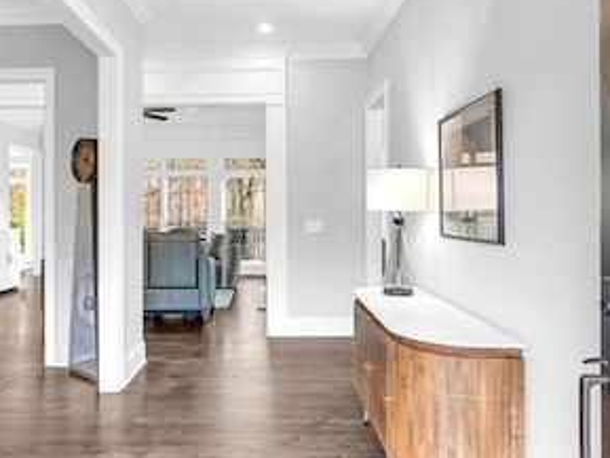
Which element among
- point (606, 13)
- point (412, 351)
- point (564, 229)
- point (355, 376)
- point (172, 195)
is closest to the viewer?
point (606, 13)

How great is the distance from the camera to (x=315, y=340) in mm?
5589

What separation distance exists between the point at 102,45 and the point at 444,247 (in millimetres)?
2477

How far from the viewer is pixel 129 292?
170 inches

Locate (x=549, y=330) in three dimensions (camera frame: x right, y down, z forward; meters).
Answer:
(0.83, 0.34, 2.14)

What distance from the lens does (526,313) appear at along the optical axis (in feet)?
7.55

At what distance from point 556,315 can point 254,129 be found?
9209mm

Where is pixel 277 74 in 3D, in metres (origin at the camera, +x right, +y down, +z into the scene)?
(-0.29, -1.50, 5.62)

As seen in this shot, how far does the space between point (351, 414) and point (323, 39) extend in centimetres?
331

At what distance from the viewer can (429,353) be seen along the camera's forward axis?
237 cm

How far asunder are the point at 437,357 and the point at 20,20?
13.2ft

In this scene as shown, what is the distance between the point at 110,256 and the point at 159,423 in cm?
121

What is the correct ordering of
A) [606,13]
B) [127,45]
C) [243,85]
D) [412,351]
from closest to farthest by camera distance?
[606,13] < [412,351] < [127,45] < [243,85]

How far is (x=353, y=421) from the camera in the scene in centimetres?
360

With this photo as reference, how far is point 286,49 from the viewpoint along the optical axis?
18.2 ft

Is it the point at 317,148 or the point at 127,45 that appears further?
the point at 317,148

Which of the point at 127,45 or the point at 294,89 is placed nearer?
the point at 127,45

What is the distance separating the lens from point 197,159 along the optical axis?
1088 centimetres

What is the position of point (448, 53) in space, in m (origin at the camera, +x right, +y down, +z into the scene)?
(0.75, -0.94, 3.18)

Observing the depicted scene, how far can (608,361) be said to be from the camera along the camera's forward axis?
131 cm

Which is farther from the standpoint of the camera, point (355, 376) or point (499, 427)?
point (355, 376)

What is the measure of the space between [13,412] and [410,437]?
2.55m

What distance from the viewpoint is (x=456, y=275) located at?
121 inches
